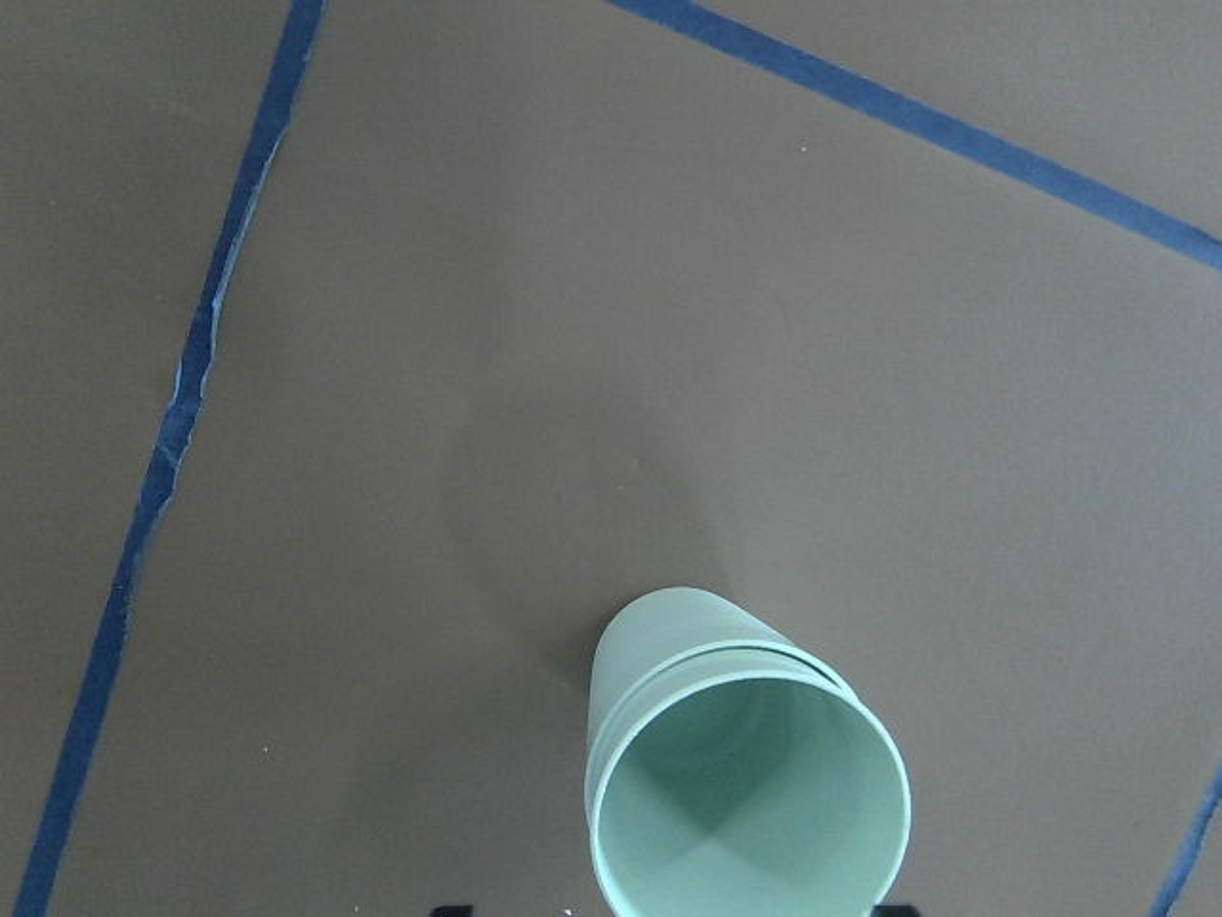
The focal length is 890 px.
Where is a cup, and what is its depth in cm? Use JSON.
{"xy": [749, 784], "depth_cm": 26.8}
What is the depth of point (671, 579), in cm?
29.5
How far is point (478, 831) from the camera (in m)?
0.300
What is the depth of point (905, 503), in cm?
30.1
